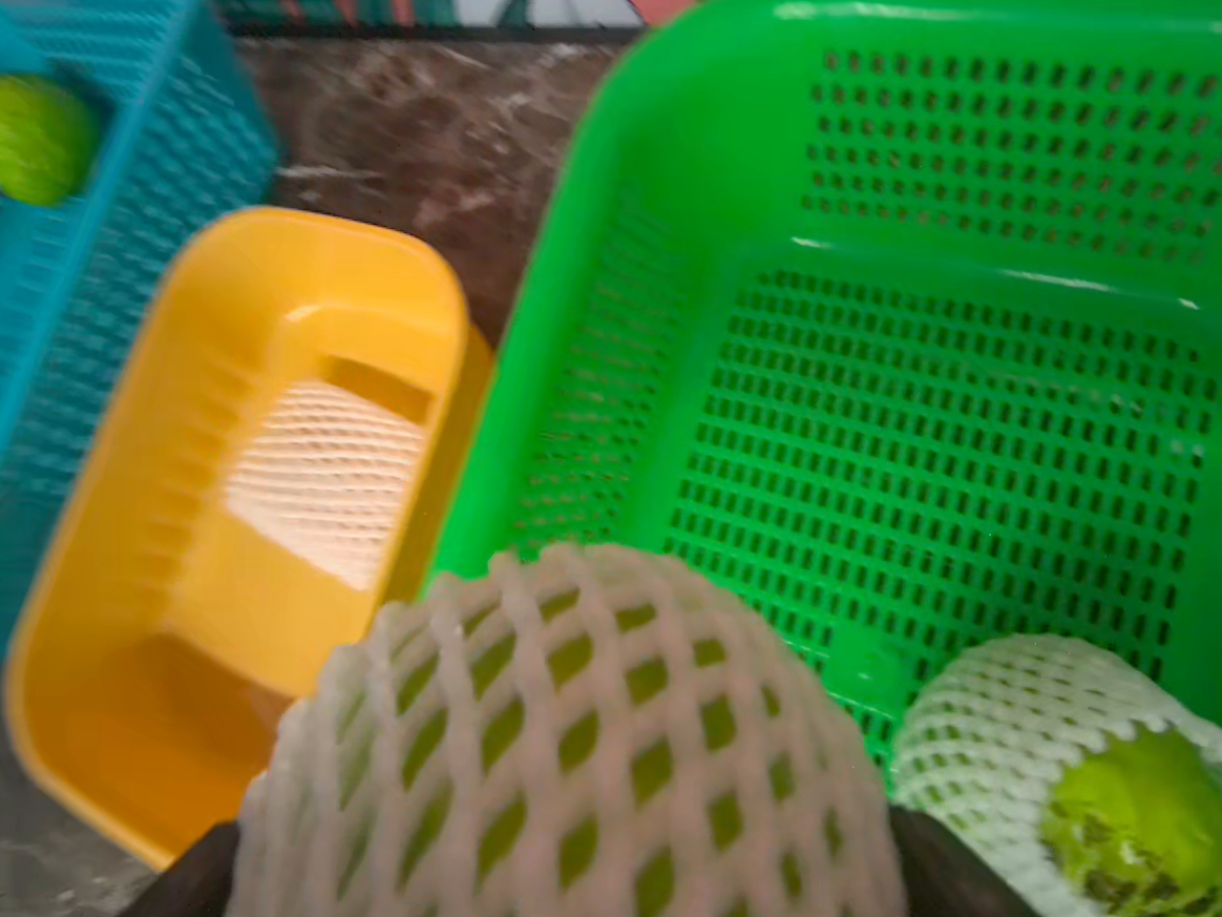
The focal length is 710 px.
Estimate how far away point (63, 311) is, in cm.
28.7
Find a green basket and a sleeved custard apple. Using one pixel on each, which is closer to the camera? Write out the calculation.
Green basket: pixel (1090, 2), depth ≈ 19.3 cm
Sleeved custard apple: pixel (543, 679), depth ≈ 7.1 cm
Comparison: 7.1 < 19.3
Closer: sleeved custard apple
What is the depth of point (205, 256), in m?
0.324
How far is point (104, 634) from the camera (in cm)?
33.3
